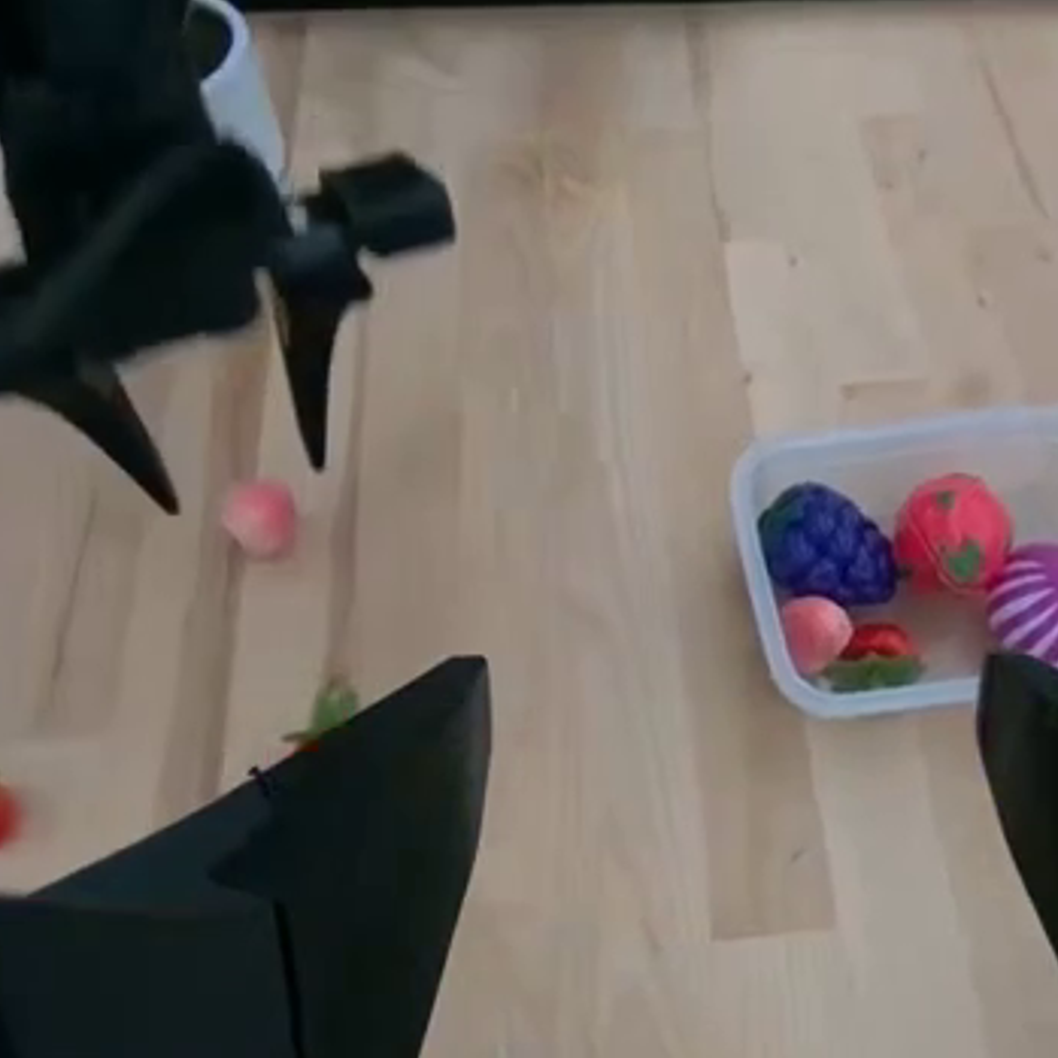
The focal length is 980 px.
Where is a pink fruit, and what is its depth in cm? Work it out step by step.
Position in the image: (259, 510)
Edge pixels: (259, 480), (259, 556)
Size in the image = 556 - 480 = 76 px
Physical size: about 3.2 cm
Depth = focal length * physical size / size in the image = 980 * 3.2 / 76 = 41.3 cm
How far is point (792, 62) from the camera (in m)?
0.61
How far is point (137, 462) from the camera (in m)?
0.33
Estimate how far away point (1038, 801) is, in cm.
9.1
